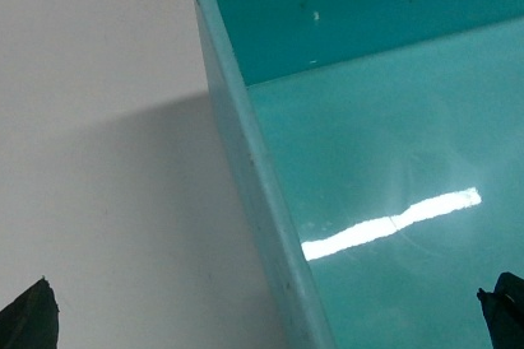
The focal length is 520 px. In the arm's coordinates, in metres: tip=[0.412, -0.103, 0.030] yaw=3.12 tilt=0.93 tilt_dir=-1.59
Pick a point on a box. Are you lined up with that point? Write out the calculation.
Box: at (422, 122)
Where the gripper would land if it went straight down: (274, 302)
Error right in the image ~ 0.071 m
Error up in the image ~ 0.088 m
Image right, in the arm's axes = (cos(yaw), sin(yaw)) = (cos(3.12), sin(3.12)) = (-1.000, 0.022)
Image up, in the arm's axes = (-sin(yaw), cos(yaw)) = (-0.022, -1.000)
Move = error right * image right + error up * image up = 0.071 * (-1.000, 0.022) + 0.088 * (-0.022, -1.000) = (-0.073, -0.086) m
New position = tip + move = (0.412, -0.103) + (-0.073, -0.086) = (0.339, -0.189) m
Distance to move = sqrt((-0.073)**2 + (-0.086)**2) = 0.113 m
Lined up (within 0.02 m)? 0.113 >= 0.02, so no
